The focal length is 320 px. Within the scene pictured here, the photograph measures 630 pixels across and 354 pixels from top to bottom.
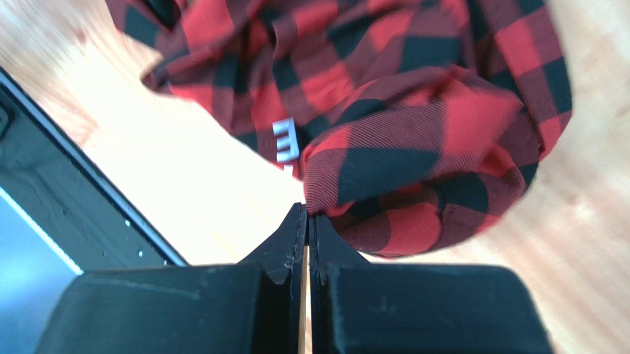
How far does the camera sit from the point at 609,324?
0.303m

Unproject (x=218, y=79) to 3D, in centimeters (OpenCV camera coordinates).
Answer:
(-8.3, -8.7, 28.4)

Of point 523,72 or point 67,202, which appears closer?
point 523,72

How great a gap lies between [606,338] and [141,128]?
1.775 feet

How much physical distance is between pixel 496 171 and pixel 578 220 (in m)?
0.153

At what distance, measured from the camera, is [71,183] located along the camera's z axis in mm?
420

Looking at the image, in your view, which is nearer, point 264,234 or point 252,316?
point 252,316

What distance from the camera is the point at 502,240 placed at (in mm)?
310

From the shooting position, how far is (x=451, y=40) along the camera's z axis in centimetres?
23.8

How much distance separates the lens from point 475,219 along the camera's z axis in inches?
8.03

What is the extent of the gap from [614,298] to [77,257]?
0.633 meters

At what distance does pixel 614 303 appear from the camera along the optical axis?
0.979ft

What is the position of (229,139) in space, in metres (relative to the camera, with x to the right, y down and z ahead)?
(-0.092, -0.041, 0.355)

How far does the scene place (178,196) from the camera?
38.8 cm

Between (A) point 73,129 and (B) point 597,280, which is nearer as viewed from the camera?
(B) point 597,280

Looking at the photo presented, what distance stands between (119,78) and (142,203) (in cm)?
15.5

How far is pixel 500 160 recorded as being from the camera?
20.7 centimetres
